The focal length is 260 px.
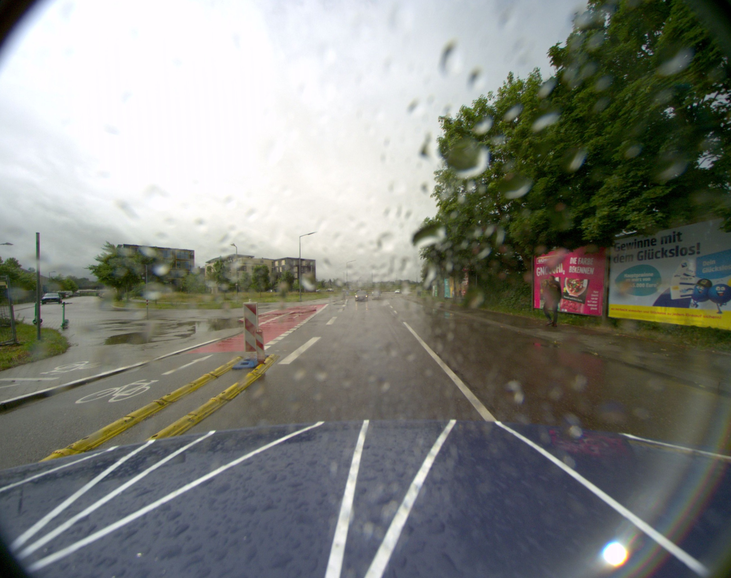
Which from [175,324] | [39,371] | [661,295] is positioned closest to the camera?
[39,371]

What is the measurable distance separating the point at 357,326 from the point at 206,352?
5696 mm

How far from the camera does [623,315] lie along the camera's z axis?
7920 mm

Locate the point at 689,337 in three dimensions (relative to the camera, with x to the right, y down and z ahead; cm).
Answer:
(775, 110, 617)

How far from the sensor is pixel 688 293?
627 cm

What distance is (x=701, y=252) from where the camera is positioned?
609 cm

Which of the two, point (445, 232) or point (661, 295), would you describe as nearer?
point (661, 295)

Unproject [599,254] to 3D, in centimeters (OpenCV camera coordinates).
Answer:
(793, -127, 877)

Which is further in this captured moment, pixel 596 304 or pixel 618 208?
pixel 596 304

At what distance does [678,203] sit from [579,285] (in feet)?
14.3

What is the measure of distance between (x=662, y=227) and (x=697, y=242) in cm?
213

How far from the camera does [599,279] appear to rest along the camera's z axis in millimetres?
8817

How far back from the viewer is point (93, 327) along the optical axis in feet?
41.6

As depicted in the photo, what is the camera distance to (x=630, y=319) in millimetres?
7669

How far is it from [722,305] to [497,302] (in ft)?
33.5

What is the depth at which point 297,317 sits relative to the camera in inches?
612

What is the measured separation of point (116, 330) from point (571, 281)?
19.7 metres

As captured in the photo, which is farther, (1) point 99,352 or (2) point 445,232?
(2) point 445,232

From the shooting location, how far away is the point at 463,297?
73.1ft

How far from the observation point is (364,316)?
1486 centimetres

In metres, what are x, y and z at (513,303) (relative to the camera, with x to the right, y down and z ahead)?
(7.94, 0.65, 13.96)

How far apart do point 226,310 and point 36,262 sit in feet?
48.3

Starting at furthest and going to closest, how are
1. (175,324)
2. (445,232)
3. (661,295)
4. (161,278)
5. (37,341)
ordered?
(161,278), (445,232), (175,324), (37,341), (661,295)
